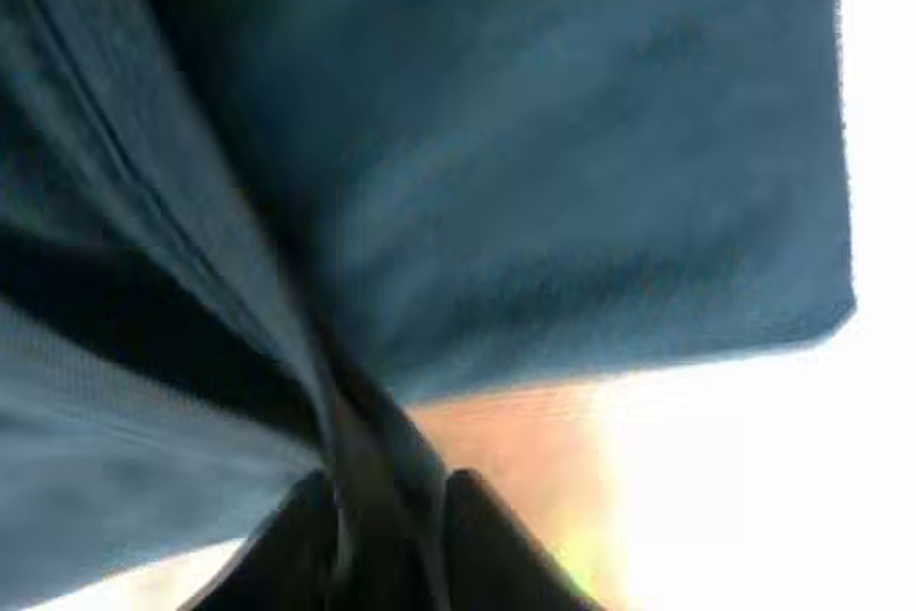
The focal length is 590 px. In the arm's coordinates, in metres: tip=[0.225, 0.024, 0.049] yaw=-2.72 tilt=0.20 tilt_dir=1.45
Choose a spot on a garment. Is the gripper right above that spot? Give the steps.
Garment: pixel (457, 170)
Spot straight below the gripper: (413, 304)
Gap right in the picture ≈ 0.008 m
Gap up in the picture ≈ 0.033 m
Picture right, in the arm's axes = (cos(yaw), sin(yaw)) = (cos(-2.72), sin(-2.72)) = (-0.912, -0.409)
Picture up, in the arm's axes = (-sin(yaw), cos(yaw)) = (0.409, -0.912)
Move = gap right × picture right + gap up × picture up = 0.008 × (-0.912, -0.409) + 0.033 × (0.409, -0.912) = (0.006, -0.033) m
New position = tip + move = (0.225, 0.024) + (0.006, -0.033) = (0.231, -0.009) m
Distance to move = √(0.006² + (-0.033)²) = 0.034 m
Lined up (within 0.02 m)? 0.034 ≥ 0.02, so no
